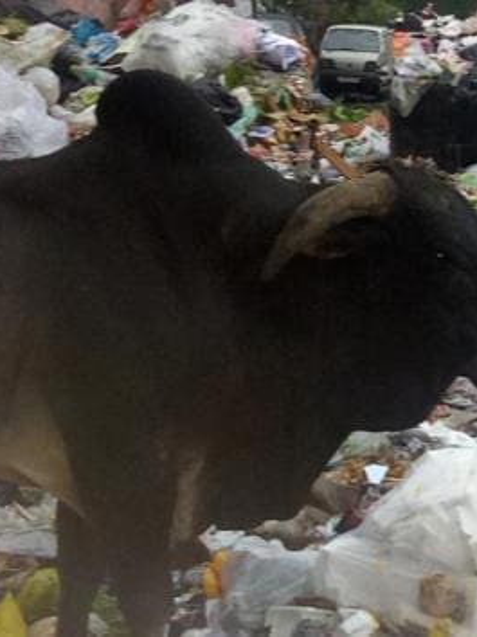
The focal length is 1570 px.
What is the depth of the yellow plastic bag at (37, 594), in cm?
475.0
